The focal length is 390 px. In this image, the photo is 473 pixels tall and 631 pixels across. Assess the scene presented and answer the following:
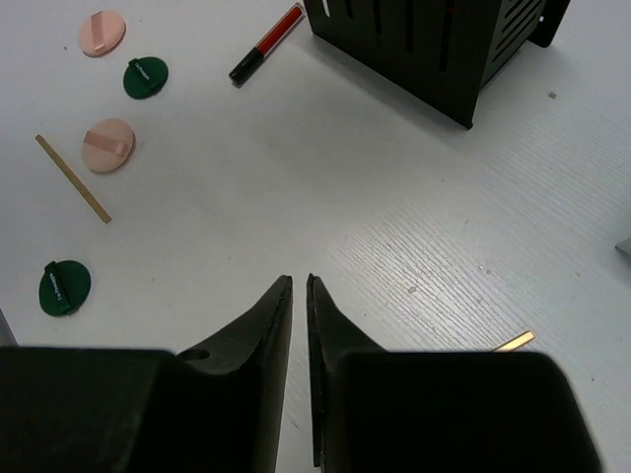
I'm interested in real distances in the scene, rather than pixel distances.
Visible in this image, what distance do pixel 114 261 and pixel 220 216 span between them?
0.356ft

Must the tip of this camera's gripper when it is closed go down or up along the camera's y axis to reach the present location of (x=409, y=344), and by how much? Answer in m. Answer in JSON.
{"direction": "down", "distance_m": 0.057}

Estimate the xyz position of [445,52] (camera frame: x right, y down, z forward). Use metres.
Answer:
(0.089, -0.131, 0.265)

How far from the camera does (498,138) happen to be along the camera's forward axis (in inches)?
12.16

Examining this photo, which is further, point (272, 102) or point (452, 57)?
point (272, 102)

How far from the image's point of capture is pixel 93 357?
0.110 feet

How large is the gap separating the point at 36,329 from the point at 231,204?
213mm

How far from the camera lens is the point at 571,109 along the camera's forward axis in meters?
0.303

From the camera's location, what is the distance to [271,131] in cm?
35.9

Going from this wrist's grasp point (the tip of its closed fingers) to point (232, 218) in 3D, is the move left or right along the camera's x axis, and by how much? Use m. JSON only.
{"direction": "left", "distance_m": 0.067}

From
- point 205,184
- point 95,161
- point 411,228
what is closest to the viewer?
point 411,228

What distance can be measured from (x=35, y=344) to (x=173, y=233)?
0.160 m

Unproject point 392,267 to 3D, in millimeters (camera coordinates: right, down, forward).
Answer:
(59, 19, 296)

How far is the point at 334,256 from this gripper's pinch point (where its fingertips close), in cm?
16.1

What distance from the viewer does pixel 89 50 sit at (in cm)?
44.1

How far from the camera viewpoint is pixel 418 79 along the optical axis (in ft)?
1.031

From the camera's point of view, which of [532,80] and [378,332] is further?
[532,80]

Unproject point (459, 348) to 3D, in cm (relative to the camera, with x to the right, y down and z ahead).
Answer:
(10.1, 7.4, 26.8)

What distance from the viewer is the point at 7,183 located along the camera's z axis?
41.4 centimetres

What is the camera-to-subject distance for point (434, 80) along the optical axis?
29.9 cm

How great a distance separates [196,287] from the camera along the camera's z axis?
0.327 metres

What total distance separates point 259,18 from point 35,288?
13.88 inches

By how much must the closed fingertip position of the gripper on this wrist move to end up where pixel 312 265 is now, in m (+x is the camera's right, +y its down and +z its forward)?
(0.003, 0.002, 0.161)

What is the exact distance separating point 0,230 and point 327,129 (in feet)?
1.156

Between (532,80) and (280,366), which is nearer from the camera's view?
(280,366)

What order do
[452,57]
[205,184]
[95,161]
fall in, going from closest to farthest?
[452,57]
[205,184]
[95,161]

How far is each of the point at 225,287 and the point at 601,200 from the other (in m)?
0.295
